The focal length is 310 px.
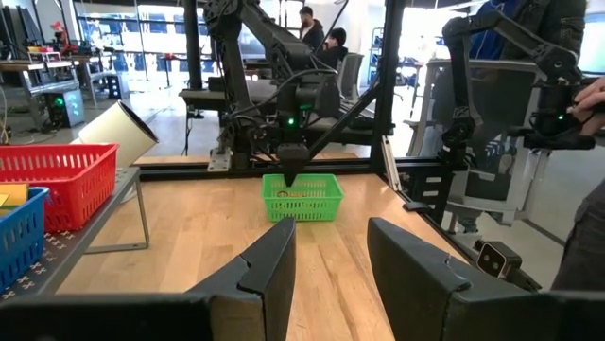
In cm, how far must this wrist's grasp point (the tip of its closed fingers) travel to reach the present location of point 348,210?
53.5

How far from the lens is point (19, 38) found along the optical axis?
3.750 metres

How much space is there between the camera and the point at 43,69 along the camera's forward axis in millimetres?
3653

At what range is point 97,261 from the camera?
459mm

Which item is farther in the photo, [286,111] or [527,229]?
[527,229]

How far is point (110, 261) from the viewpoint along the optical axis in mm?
460

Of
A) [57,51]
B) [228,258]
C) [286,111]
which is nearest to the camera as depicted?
[228,258]

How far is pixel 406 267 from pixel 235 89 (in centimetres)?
69.9

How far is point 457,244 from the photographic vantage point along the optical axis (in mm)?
526

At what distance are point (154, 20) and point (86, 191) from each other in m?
4.625

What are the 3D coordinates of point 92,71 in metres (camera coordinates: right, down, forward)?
(-2.891, -1.389, 4.120)

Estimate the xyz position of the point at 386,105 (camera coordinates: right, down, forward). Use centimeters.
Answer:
(20.3, -17.0, 76.4)

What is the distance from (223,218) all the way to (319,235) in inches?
7.45

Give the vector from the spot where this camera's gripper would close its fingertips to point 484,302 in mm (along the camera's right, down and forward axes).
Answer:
(19, 2, -61)

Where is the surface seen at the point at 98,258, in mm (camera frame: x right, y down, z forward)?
(-316, 129, 466)

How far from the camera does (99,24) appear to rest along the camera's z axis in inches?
157.47

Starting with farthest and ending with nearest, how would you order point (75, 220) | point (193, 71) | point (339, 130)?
1. point (193, 71)
2. point (339, 130)
3. point (75, 220)

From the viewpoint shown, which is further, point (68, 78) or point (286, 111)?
point (68, 78)

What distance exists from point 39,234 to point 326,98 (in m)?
0.435

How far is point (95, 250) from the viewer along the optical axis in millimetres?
480

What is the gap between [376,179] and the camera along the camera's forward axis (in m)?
0.796

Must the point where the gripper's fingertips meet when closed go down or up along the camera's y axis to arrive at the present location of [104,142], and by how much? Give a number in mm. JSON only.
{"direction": "up", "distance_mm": 77}

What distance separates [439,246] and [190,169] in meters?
0.603

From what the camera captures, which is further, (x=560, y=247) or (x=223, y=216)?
(x=560, y=247)

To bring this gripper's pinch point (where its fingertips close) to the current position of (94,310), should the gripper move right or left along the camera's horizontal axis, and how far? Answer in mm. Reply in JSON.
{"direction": "left", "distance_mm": 34}

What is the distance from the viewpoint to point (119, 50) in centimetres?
410.0

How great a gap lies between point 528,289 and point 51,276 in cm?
53.0
